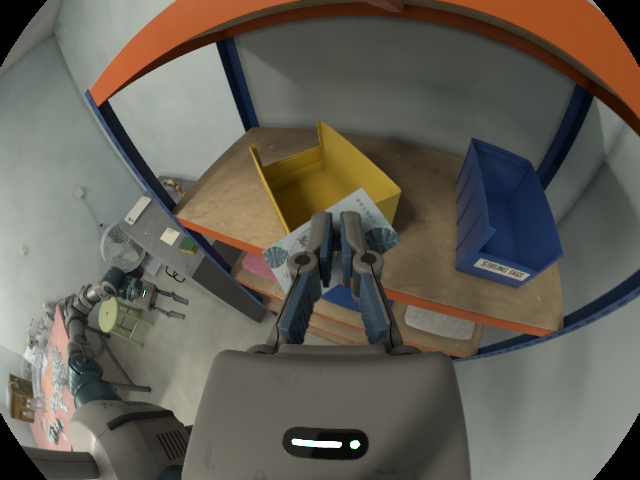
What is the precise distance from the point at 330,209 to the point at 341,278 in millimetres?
51

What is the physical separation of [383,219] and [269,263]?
8.9 centimetres

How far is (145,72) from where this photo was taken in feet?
0.870

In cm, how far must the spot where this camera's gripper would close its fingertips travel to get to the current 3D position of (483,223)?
22.6

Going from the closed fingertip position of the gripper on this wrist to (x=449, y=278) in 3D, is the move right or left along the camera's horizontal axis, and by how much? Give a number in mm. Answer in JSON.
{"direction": "right", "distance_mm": 201}

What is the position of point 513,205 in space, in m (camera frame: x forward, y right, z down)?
(0.342, 0.422, -0.075)

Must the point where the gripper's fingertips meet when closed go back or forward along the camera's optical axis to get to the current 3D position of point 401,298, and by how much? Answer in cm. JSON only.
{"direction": "forward", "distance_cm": 19.1}

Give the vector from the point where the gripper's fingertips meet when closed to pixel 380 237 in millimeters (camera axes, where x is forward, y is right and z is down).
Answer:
(16, 33, -1)

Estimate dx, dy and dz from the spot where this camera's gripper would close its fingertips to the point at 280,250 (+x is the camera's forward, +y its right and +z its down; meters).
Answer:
(0.022, -0.039, 0.008)

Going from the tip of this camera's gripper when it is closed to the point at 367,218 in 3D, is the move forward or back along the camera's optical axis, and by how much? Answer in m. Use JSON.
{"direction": "forward", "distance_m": 0.020}

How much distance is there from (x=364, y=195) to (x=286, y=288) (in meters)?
0.089

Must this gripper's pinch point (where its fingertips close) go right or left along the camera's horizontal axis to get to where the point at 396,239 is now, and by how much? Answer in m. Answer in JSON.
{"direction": "right", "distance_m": 0.044}

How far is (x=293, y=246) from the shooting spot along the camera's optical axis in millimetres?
158

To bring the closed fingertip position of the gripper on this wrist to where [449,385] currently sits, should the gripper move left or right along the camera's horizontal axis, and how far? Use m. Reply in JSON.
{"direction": "right", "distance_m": 0.022}

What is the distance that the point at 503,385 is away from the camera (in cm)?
45.5

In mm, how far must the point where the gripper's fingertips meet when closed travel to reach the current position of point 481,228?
227

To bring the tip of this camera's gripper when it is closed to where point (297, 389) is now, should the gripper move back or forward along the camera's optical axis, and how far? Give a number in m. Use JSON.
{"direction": "back", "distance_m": 0.091}

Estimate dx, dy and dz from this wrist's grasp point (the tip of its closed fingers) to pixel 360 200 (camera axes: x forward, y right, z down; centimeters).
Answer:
(2.3, 2.0, -2.9)

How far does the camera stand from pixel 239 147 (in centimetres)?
60.0

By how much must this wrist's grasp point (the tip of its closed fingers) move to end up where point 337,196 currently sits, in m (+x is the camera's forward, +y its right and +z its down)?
(0.292, 0.024, -0.086)
